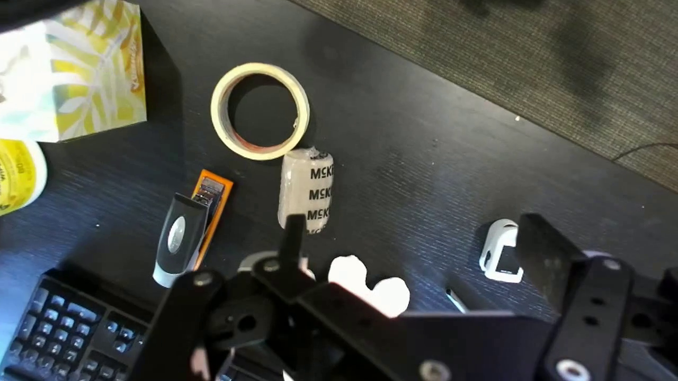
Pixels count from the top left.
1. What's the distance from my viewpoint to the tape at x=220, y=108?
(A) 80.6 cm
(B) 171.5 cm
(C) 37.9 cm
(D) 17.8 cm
(C)
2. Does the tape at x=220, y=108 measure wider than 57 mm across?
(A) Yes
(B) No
(A)
